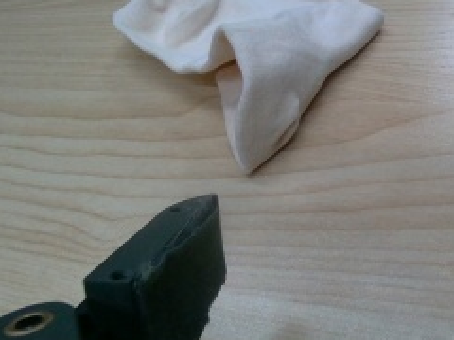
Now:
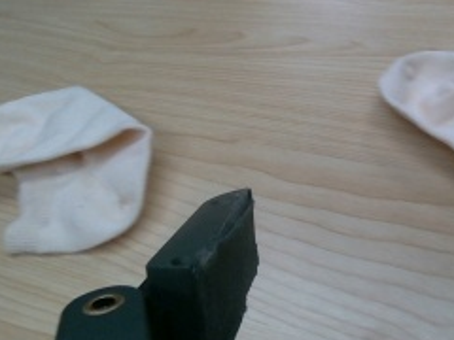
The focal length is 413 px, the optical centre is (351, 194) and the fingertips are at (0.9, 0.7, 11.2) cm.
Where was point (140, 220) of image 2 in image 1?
out of view
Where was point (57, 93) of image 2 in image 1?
out of view
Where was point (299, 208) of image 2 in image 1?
[21, 138]
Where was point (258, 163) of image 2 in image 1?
out of view
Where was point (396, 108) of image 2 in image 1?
[128, 37]
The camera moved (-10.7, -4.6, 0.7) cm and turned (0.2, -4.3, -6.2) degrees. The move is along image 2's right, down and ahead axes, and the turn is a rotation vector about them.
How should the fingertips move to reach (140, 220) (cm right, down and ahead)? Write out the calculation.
Same point in image 1: out of view, so can't triangulate
Depth by eye ≈ 19.6 cm
Right of the camera = (x − centre x) × depth / focal length = (140 − 351) × 19.6 / 413 = -10.0 cm
Down from the camera = (y − centre y) × depth / focal length = (220 − 194) × 19.6 / 413 = 1.2 cm
From the fingertips = (right, down, depth) − fingertips = (-10.0, 1.2, 19.6) − (0.9, 0.7, 11.2) = (-10.9, 0.5, 8.4) cm
Is that point where the fingertips would close? no
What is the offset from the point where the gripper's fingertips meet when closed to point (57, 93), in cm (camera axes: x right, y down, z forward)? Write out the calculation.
Same point in image 1: out of view, so can't triangulate
Depth by eye ≈ 25.6 cm
Right of the camera ≈ -18.4 cm
Down from the camera ≈ -6.3 cm
From the fingertips = (right, down, depth) − fingertips = (-18.4, -6.3, 25.6) − (0.9, 0.7, 11.2) = (-19.3, -7.0, 14.4) cm
Is that point where the fingertips would close? no
